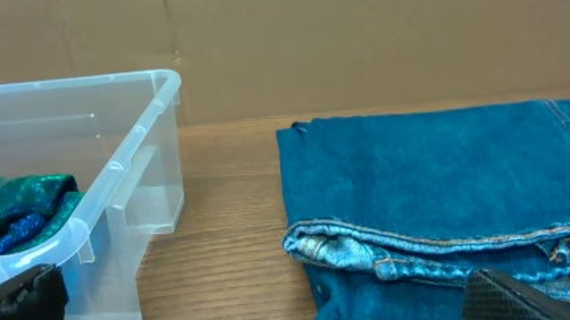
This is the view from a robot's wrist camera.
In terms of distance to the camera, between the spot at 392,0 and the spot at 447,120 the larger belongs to the spot at 392,0.
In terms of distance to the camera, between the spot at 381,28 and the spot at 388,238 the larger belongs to the spot at 381,28.
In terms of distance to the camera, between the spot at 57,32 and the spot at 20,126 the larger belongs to the spot at 57,32.
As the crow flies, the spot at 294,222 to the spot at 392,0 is 41 cm.
